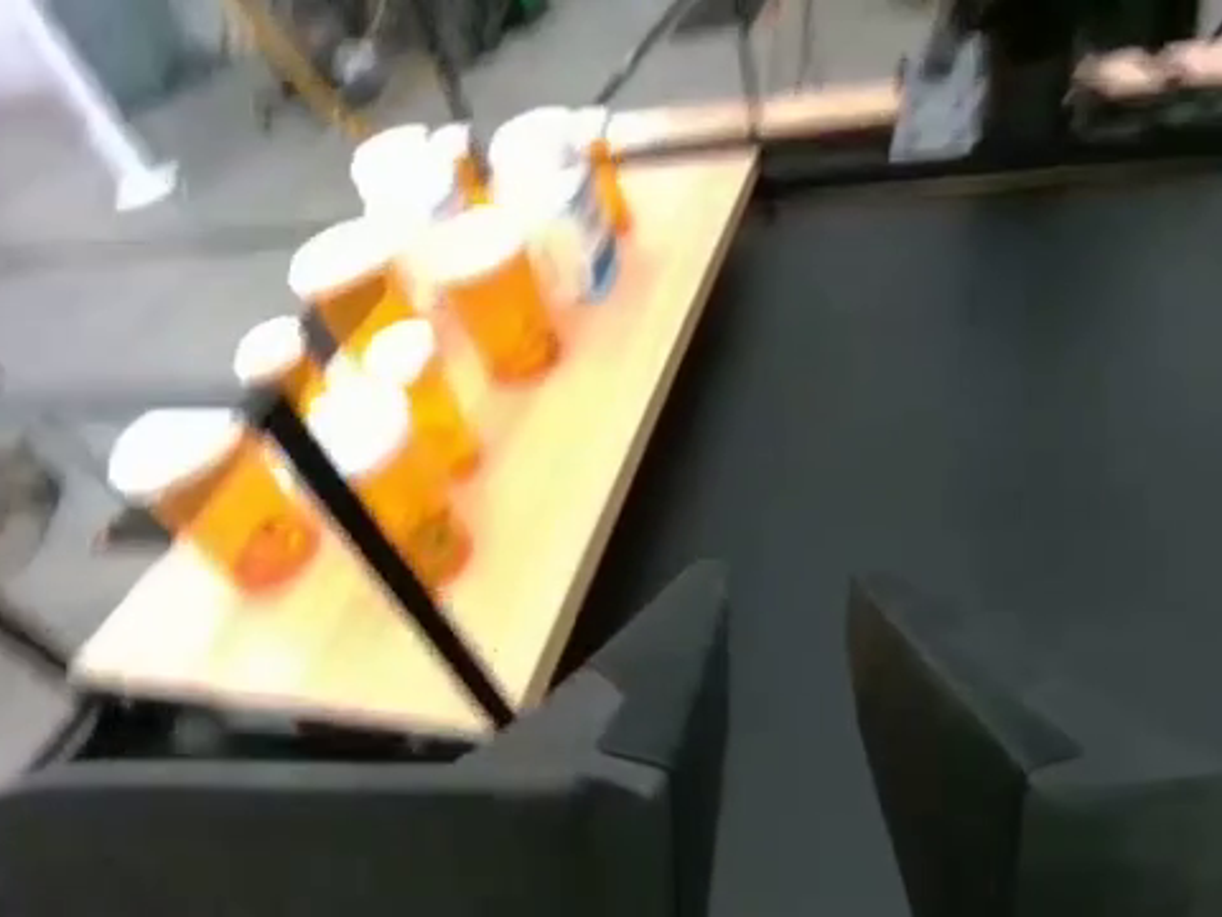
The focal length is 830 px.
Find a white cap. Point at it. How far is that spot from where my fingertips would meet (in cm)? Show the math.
Where the fingertips would meet: pixel (781, 611), depth ≈ 11.0 cm
White cap: pixel (355, 245), depth ≈ 38.2 cm
Forward = object depth - fingertip depth = 38.2 - 11.0 = 27.2 cm
Right of the fingertips ≈ -17.3 cm
Down from the fingertips ≈ -12.2 cm
Total distance = √(forward² + right² + down²) = √(27.2² + (-17.3)² + (-12.2)²) = 34.5 cm
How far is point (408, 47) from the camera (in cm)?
394.5
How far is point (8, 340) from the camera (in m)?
2.796
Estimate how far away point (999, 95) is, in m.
0.501
